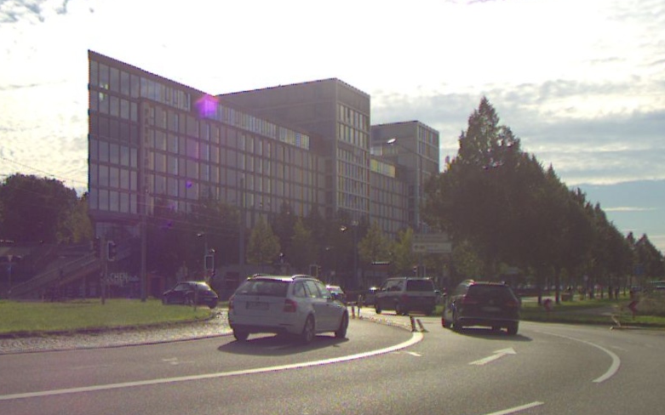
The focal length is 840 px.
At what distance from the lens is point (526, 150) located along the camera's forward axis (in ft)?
217

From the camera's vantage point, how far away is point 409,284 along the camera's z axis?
46.1 m

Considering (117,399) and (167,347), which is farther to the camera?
(167,347)

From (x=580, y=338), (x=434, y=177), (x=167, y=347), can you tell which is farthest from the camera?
(x=434, y=177)

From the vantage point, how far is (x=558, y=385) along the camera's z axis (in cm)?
1209

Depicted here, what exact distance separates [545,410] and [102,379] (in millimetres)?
5210

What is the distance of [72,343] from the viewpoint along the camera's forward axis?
14.9 metres

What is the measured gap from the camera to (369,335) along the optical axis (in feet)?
65.4

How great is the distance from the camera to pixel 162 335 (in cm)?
1761

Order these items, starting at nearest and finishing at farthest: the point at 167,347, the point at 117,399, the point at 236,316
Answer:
the point at 117,399
the point at 167,347
the point at 236,316

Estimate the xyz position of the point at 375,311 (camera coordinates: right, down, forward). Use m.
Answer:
(1.49, 3.67, 31.49)

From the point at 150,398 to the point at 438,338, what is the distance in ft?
36.9

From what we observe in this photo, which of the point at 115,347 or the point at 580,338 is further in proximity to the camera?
the point at 580,338

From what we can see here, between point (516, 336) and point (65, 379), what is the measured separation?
1371cm

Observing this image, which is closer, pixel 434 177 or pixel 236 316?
pixel 236 316

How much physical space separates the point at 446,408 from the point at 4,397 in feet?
16.0

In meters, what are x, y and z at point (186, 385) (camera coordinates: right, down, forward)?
(-1.78, 2.12, 10.20)

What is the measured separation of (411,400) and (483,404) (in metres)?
0.77

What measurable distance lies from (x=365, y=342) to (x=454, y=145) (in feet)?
162

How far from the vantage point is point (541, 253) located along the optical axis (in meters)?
75.3

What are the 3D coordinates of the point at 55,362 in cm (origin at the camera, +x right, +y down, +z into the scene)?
(-410, 223, 1197)

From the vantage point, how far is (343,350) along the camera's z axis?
51.8ft

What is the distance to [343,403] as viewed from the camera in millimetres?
9381
